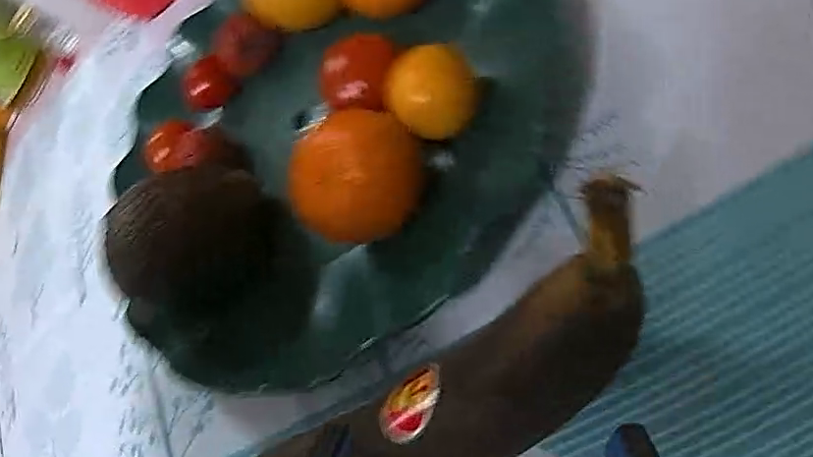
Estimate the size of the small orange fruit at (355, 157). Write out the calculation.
True span ≈ 4.4 cm
Edge pixels: (355, 109), (355, 243)
Apparent span = 243 − 109 = 134 px
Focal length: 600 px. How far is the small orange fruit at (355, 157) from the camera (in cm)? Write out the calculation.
Depth = focal length × true span ÷ apparent span = 600 × 4.4 ÷ 134 = 19.7 cm
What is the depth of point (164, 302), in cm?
20.5
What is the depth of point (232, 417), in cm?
23.1
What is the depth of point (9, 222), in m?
0.404
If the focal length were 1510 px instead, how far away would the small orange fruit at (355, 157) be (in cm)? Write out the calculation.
Depth = focal length × true span ÷ apparent span = 1510 × 4.4 ÷ 134 = 49.6 cm
